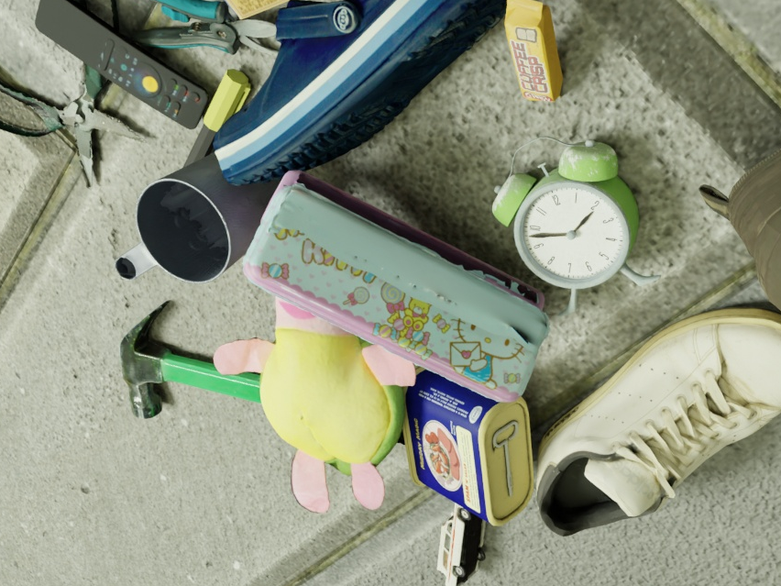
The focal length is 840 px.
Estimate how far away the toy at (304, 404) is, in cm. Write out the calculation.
Endpoints: (212, 356), (395, 444)
True size: about 16.5 cm
Apparent size = sqrt((395 - 212)^2 + (444 - 356)^2) = 203 px
Depth = focal length * true size / apparent size = 840 * 16.5 / 203 = 68.3 cm
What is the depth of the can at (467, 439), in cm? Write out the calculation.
Endpoints: (420, 371), (506, 522)
True size: about 14.0 cm
Apparent size = sqrt((506 - 420)^2 + (522 - 371)^2) = 174 px
Depth = focal length * true size / apparent size = 840 * 14.0 / 174 = 67.6 cm
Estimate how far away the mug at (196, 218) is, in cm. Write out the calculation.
Endpoints: (118, 271), (277, 181)
True size: about 14.6 cm
Apparent size = sqrt((277 - 118)^2 + (271 - 181)^2) = 183 px
Depth = focal length * true size / apparent size = 840 * 14.6 / 183 = 67.0 cm
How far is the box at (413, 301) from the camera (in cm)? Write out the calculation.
Endpoints: (260, 219), (537, 357)
True size: about 21.7 cm
Apparent size = sqrt((537 - 260)^2 + (357 - 219)^2) = 309 px
Depth = focal length * true size / apparent size = 840 * 21.7 / 309 = 59.0 cm
